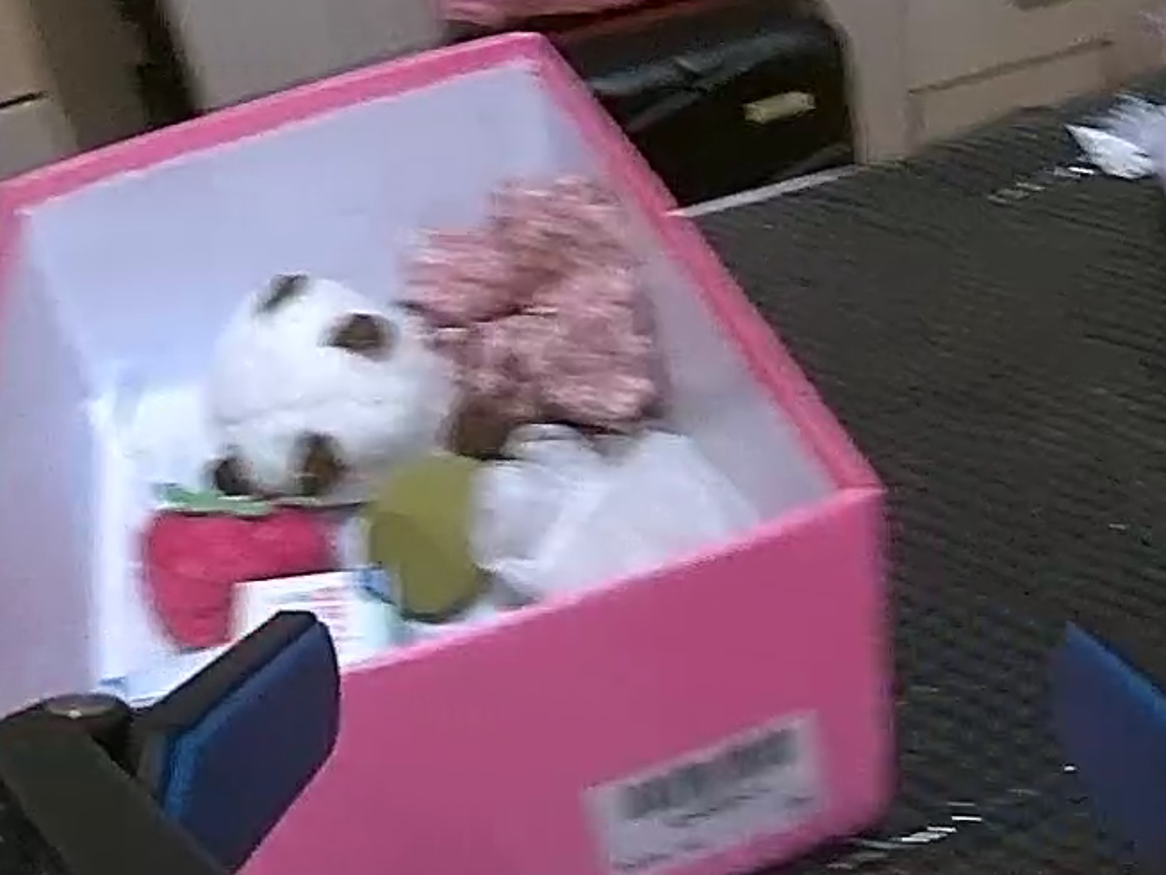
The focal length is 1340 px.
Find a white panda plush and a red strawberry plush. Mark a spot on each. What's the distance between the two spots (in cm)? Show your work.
White panda plush: pixel (314, 376), depth ≈ 39.7 cm
Red strawberry plush: pixel (218, 560), depth ≈ 35.8 cm
Difference across the image ≈ 5.5 cm
Depth difference = 39.7 - 35.8 = 3.9 cm
Straight-line distance = sqrt(difference across the image^2 + depth difference^2) = sqrt(5.5^2 + 3.9^2) = 6.7 cm
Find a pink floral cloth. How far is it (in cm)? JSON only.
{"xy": [535, 298], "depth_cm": 42.4}
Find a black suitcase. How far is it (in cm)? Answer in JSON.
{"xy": [717, 84], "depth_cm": 105.8}
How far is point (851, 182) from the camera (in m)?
0.572
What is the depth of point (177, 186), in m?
0.453
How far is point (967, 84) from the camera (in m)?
1.402
